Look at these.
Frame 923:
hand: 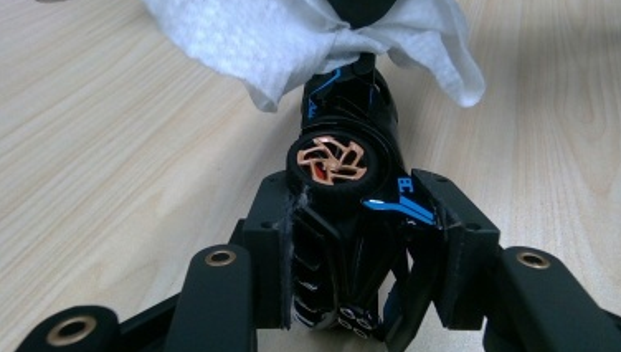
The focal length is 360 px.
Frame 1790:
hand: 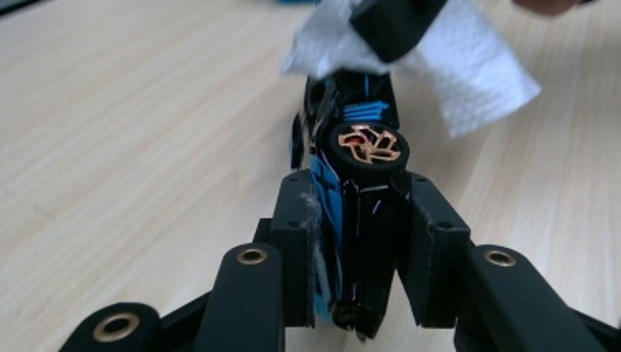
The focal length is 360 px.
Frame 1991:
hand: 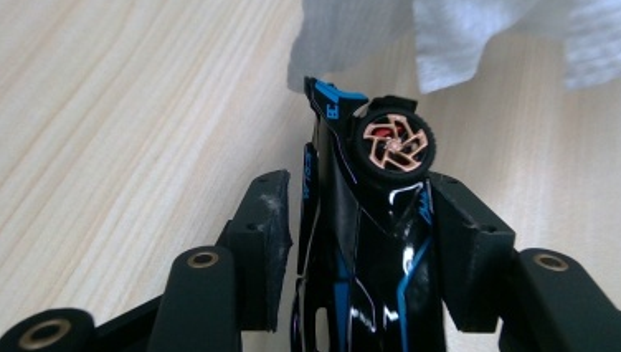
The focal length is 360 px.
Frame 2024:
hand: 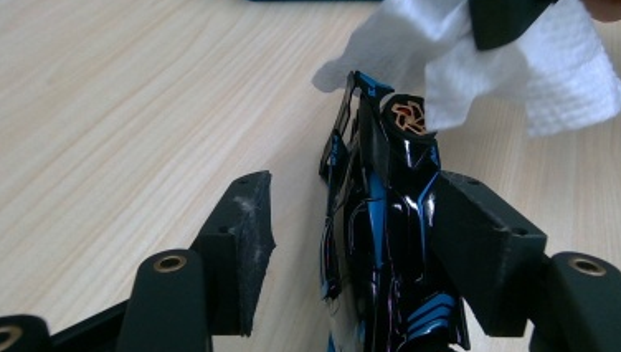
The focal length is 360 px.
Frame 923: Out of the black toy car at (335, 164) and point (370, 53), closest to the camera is the black toy car at (335, 164).
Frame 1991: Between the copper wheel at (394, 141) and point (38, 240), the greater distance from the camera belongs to point (38, 240).
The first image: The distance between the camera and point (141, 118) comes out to 8.3 inches.
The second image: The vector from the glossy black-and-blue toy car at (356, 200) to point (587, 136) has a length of 7.5 inches.
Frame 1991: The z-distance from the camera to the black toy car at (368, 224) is 3.0 inches.
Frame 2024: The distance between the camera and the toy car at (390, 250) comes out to 3.5 inches.
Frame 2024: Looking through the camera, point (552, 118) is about 4.7 inches away.
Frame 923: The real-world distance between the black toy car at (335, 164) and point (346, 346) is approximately 3.0 inches.
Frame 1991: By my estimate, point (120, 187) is 6.4 inches from the camera.
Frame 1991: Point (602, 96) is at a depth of 6.6 inches.
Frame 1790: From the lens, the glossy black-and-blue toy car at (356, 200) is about 3.2 inches away.
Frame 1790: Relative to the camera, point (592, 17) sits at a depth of 11.5 inches.
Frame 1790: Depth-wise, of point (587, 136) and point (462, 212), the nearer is point (462, 212).
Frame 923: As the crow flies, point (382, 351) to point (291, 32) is 4.2 inches.
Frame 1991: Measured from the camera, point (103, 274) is 5.9 inches away.
